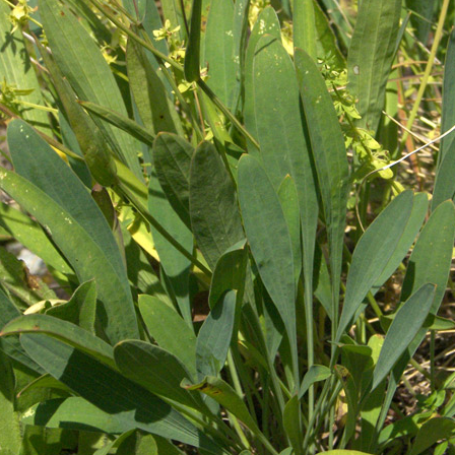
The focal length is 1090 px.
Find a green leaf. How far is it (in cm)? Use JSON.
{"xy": [326, 163], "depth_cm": 42.7}
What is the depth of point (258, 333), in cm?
44.4
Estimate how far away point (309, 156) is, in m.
0.436
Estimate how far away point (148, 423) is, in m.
0.405
